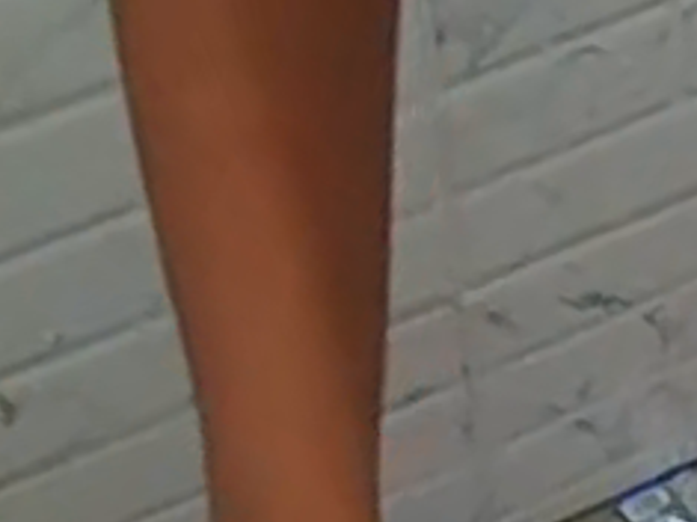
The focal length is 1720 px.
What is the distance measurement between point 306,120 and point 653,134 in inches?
25.48

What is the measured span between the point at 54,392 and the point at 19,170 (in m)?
0.144

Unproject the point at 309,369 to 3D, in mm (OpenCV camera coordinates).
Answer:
(-8, 24, 380)

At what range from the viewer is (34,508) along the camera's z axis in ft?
3.174

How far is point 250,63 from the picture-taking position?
37.4 cm

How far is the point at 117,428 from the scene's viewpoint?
0.958m

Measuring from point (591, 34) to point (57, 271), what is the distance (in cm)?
30.8

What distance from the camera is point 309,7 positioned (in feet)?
1.241

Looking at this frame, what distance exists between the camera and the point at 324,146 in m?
0.383

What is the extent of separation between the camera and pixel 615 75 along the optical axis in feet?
3.135

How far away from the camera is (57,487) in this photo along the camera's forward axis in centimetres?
96.3

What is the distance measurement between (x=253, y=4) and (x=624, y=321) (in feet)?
2.435

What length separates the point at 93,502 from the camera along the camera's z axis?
98.1 cm

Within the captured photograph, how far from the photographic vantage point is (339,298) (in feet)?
1.269

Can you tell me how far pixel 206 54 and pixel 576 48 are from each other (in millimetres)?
581

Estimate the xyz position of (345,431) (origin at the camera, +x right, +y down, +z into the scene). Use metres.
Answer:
(-0.001, 0.038, 0.383)

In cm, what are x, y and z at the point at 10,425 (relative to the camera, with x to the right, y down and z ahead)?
(-17.9, 8.8, 92.0)
